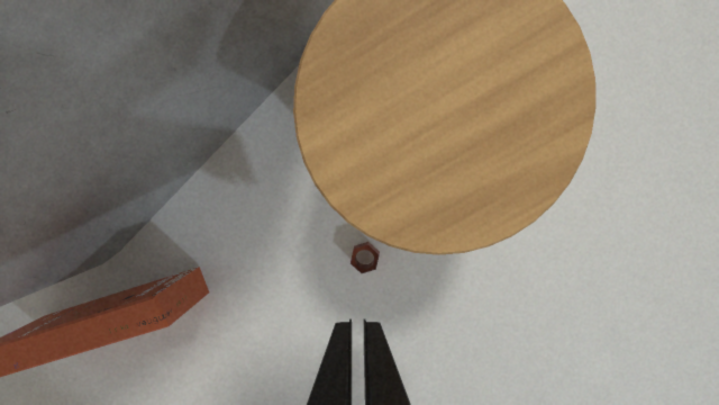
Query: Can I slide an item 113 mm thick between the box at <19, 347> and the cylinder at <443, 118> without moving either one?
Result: no
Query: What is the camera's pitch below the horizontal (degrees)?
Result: ~81 degrees
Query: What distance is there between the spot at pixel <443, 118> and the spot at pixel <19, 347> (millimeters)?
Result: ~149 mm
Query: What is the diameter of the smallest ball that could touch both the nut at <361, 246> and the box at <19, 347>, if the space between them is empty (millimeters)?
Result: ~56 mm
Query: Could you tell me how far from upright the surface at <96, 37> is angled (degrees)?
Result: ~0 degrees
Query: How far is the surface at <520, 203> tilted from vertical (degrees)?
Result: ~90 degrees
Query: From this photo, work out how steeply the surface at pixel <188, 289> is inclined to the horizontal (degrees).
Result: ~90 degrees
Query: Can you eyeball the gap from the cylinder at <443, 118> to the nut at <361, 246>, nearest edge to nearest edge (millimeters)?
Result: ~17 mm
